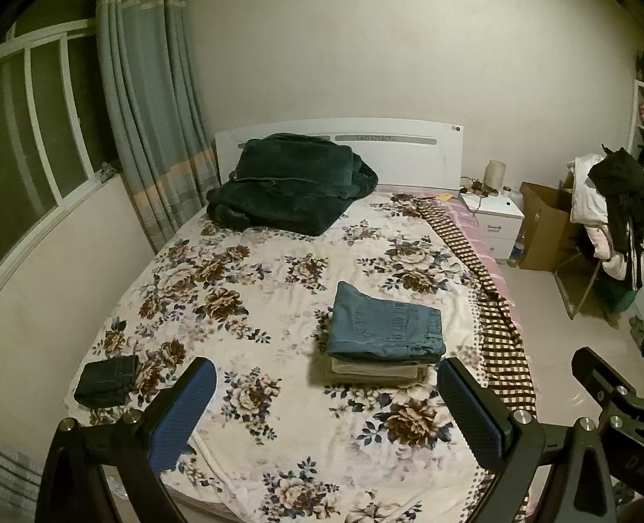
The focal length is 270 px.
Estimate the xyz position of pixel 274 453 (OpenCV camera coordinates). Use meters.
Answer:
(-0.116, 0.460, 0.524)

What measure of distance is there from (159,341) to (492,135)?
204.0 centimetres

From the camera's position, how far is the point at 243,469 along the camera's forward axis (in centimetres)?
49.0

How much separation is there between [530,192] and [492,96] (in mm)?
680

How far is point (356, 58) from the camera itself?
1240 mm

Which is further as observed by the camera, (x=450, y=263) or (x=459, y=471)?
(x=450, y=263)

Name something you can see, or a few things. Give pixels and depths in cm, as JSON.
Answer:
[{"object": "floral bed cover", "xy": [279, 297], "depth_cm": 92.4}, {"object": "dark green blanket", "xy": [288, 183], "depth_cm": 127.9}, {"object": "checked sheet", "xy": [499, 314], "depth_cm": 74.5}]

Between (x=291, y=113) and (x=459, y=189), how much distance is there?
3.846ft

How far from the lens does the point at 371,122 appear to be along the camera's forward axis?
1.45 meters

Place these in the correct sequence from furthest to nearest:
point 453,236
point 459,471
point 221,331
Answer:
point 453,236
point 221,331
point 459,471

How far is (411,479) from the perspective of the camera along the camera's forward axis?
17.46 inches

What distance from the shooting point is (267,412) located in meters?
0.61

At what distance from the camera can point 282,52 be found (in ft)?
4.17

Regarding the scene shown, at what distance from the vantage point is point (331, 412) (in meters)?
0.60

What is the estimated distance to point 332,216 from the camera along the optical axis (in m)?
1.28

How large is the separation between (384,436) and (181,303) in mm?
838

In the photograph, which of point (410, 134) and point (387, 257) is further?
point (410, 134)

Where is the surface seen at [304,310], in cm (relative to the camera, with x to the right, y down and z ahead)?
(-5.8, 16.0, 87.2)
